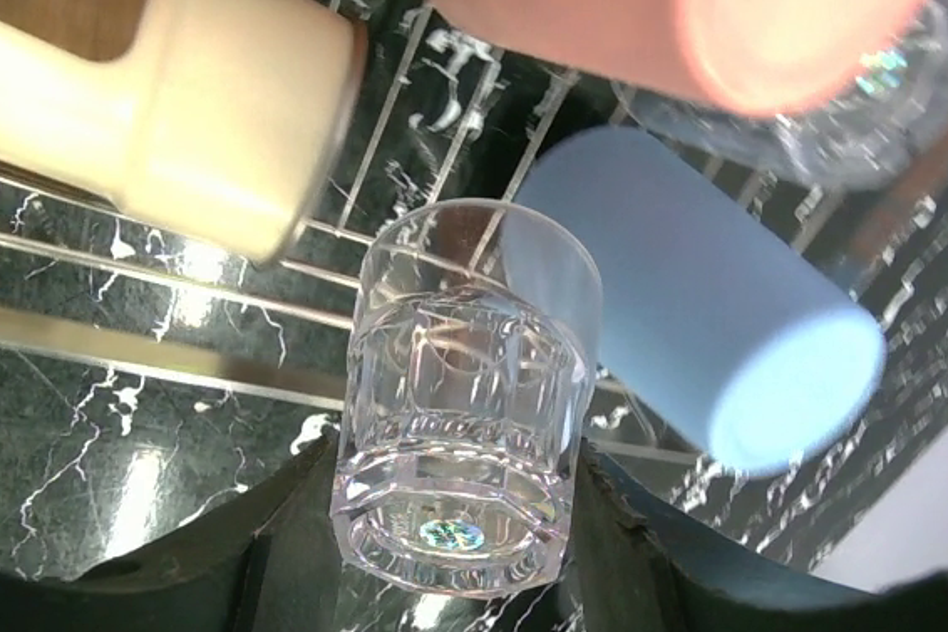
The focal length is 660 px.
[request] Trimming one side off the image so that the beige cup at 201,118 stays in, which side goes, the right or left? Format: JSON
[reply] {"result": "right"}
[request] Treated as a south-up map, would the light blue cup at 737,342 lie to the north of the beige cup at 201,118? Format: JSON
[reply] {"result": "yes"}
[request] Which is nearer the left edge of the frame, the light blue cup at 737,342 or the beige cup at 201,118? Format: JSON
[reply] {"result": "the beige cup"}
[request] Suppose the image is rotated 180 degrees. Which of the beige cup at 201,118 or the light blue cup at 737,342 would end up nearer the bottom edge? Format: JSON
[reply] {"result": "the beige cup"}
